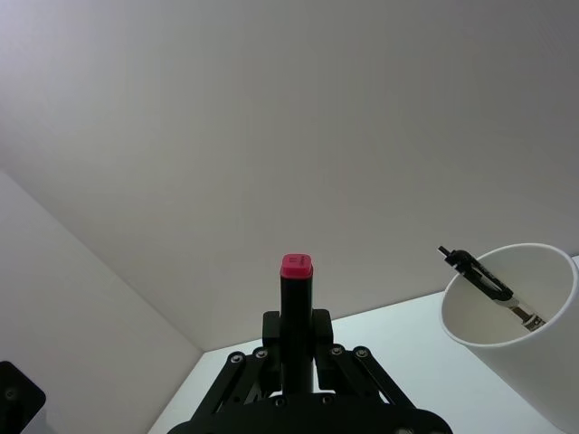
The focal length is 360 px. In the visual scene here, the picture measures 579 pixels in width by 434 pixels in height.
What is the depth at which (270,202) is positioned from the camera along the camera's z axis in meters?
0.507

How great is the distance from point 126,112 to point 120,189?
0.580 ft

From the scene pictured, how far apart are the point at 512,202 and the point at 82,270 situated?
2.826ft

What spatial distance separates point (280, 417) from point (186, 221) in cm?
54.7

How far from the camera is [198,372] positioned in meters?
0.846

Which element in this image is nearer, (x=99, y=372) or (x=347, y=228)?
(x=347, y=228)

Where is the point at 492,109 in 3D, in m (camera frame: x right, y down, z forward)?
(0.184, -0.097, 0.317)

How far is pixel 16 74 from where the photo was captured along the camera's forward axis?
0.575 metres

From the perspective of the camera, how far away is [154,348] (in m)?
0.866

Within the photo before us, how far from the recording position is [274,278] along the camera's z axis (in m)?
0.610

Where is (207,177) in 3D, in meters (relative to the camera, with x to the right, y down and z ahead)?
(-0.118, -0.059, 0.530)

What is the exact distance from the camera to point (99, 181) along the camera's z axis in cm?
66.0

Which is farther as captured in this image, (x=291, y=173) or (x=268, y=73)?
(x=291, y=173)

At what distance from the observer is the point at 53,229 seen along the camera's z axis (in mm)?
823

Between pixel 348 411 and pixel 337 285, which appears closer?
pixel 348 411

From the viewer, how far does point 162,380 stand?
0.851 metres

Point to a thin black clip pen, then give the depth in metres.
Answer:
(492, 285), 0.266 metres

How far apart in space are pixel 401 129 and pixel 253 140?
0.182 metres
